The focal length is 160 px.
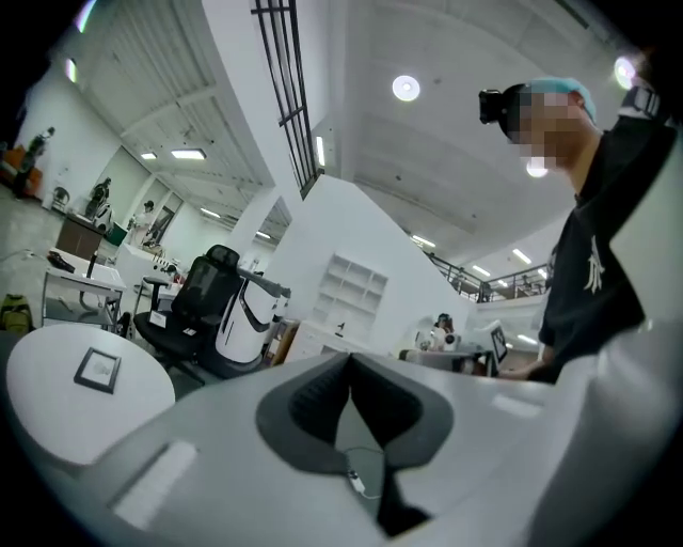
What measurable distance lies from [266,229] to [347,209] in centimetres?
296.5

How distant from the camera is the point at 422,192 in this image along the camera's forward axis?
5.198m

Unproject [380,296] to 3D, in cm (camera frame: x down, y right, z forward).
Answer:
(40.4, 56.7, 269.1)

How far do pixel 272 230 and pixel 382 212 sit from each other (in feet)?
10.937

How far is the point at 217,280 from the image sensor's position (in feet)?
3.949

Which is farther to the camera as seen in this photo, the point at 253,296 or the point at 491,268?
the point at 491,268

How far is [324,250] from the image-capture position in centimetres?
284.5

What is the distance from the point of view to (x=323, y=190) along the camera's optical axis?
3.190m

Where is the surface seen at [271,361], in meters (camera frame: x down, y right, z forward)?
(1.234, -1.051, 1.941)

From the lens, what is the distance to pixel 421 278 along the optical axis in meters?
2.909

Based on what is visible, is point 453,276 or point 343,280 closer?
point 343,280

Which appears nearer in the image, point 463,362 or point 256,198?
point 463,362

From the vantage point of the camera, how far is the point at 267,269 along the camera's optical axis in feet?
8.904

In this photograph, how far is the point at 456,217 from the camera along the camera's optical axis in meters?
5.370

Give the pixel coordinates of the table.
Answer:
(44, 406)

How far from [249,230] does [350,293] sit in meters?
1.829

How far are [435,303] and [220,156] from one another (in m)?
4.887

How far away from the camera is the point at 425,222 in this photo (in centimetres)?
646.3
